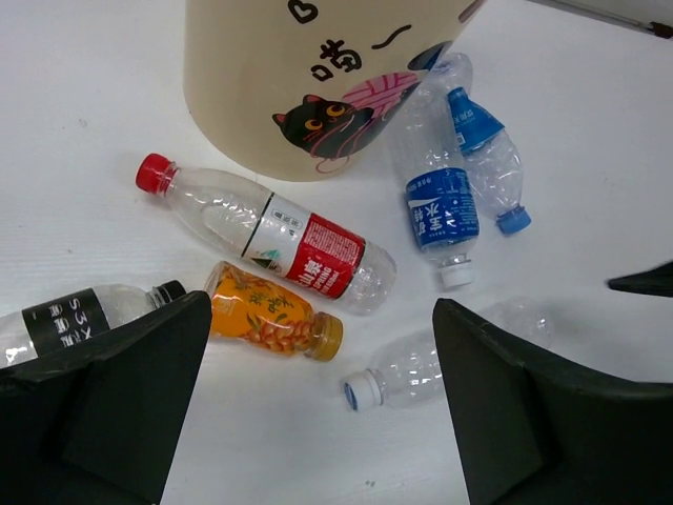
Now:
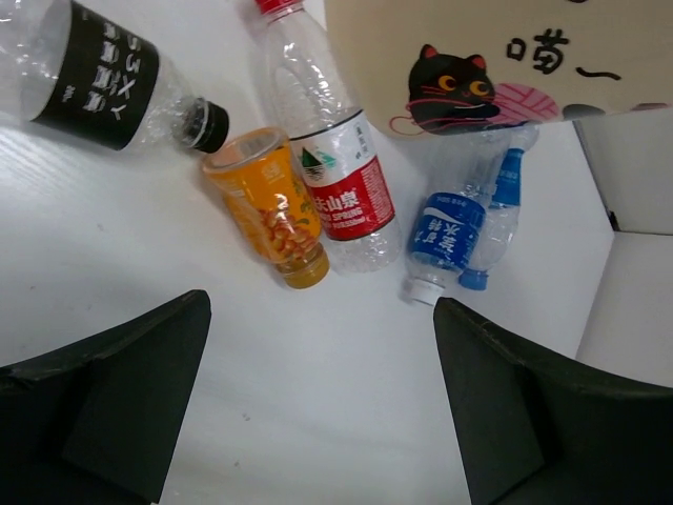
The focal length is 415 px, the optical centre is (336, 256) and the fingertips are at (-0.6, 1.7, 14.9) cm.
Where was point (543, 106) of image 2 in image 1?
[393, 81]
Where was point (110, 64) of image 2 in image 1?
[67, 331]
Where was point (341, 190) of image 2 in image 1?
[302, 266]
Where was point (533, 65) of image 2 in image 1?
[344, 71]
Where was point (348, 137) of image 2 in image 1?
[273, 225]
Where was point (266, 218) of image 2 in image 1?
[249, 337]
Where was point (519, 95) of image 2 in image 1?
[366, 91]
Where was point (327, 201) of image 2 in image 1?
[300, 279]
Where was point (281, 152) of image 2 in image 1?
[222, 285]
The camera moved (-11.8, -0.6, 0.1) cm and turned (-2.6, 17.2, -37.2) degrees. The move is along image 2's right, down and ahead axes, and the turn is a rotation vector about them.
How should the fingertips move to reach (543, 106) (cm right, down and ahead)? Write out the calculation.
Same point in image 1: (393, 81)
Lens distortion: small
Without the rotation = (393, 81) rotated by (2.6, -17.2, 37.2) degrees = (375, 97)
Disparity in x = 375 − 543 = -168 px
Pixels from centre = 375 − 336 = 39 px
Depth = (focal length × move right − pixels from centre × move ahead) / disparity = (415 × (-11.8) − 39 × 0.1) / (-168) = (-4897 − 3.9) / (-168) = -4900.9 / (-168) = 29.2 cm
Right of the camera ≈ 14.7 cm
Down from the camera ≈ -10.7 cm
From the fingertips = (right, down, depth) − fingertips = (14.7, -10.7, 29.2) − (-0.6, 1.7, 14.9) = (15.3, -12.4, 14.3) cm
Is that point where the fingertips would close? no
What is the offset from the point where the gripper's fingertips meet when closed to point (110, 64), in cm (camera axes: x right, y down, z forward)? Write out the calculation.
Same point in image 1: (67, 331)
Lens distortion: small
Without the rotation = (67, 331) rotated by (2.6, -17.2, 37.2) degrees = (-134, 52)
Disparity in x = -134 − 110 = -244 px
Pixels from centre = -134 − 336 = -470 px
Depth = (focal length × move right − pixels from centre × move ahead) / disparity = (415 × (-11.8) − (-470) × 0.1) / (-244) = (-4897 − (-47)) / (-244) = -4850 / (-244) = 19.9 cm
Right of the camera ≈ -11.0 cm
Down from the camera ≈ -9.3 cm
From the fingertips = (right, down, depth) − fingertips = (-11.0, -9.3, 19.9) − (-0.6, 1.7, 14.9) = (-10.4, -11.0, 5.0) cm
Is that point where the fingertips would close? no
